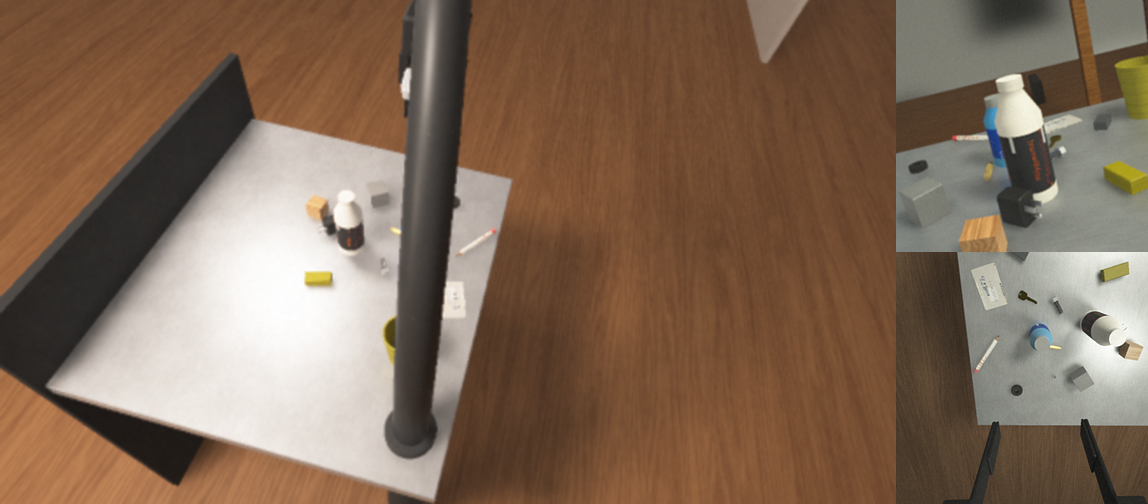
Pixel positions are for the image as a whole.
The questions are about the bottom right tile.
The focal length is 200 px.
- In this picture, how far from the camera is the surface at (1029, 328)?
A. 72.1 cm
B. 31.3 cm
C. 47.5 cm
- C
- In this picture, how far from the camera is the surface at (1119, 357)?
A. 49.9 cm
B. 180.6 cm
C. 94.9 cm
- A
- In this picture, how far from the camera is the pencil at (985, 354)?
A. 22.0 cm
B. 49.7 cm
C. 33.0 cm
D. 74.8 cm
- B
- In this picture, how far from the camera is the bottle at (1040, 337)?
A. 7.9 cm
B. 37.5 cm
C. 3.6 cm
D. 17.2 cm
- B
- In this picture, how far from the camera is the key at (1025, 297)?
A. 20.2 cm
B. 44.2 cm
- B
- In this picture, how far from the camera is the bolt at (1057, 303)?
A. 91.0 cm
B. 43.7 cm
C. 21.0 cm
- B
